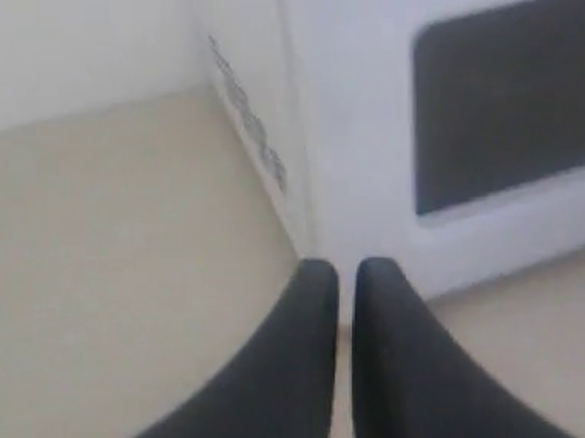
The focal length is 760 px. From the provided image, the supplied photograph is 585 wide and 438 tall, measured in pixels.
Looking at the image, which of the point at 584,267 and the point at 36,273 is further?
the point at 36,273

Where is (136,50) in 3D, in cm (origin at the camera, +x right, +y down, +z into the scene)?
(-12.9, -14.1, 63.4)

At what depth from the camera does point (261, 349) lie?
89 mm

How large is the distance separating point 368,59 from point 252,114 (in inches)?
7.02

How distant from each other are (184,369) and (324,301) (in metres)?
0.367

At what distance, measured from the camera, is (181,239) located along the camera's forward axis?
21.00 inches

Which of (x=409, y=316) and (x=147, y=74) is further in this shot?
(x=147, y=74)

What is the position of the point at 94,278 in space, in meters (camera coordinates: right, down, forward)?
(-0.128, 0.037, 0.516)

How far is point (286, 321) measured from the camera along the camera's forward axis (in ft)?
0.315

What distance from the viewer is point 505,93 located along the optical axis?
379mm

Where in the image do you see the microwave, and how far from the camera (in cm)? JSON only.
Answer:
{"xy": [528, 51], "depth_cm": 36.4}

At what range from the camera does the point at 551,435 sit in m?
0.067

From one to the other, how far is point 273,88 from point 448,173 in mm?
107

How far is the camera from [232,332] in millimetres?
468

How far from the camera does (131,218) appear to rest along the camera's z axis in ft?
1.822

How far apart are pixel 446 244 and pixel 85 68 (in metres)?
0.354

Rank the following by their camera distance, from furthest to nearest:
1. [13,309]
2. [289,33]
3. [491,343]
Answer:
[13,309], [491,343], [289,33]

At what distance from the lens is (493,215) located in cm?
42.4
